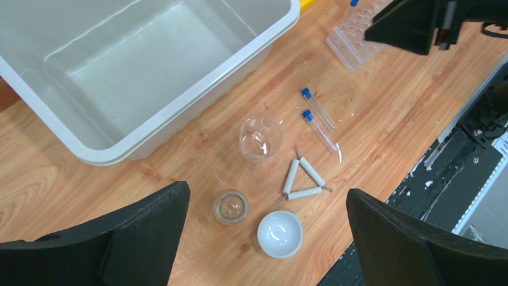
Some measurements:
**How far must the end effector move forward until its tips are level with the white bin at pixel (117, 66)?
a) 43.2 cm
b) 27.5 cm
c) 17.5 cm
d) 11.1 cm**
b

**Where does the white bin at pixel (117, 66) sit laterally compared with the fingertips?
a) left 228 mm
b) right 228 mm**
a

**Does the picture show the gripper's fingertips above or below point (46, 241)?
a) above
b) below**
a

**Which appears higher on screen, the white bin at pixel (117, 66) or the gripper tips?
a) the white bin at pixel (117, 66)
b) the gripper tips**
a

